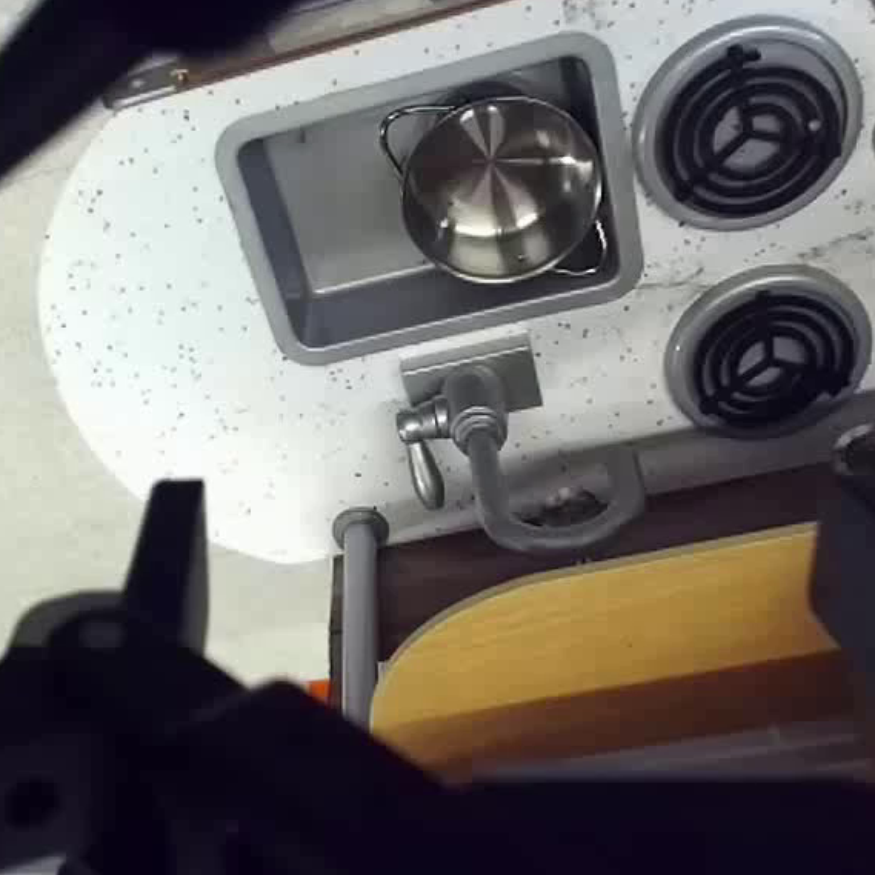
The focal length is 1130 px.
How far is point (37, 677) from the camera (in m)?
0.11
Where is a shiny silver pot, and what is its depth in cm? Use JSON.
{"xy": [503, 191], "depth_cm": 74.3}
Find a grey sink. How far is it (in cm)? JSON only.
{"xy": [348, 211], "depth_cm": 78.7}
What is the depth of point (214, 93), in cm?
70.6
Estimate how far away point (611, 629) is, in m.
0.58
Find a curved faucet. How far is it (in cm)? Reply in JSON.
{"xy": [486, 434], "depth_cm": 73.6}
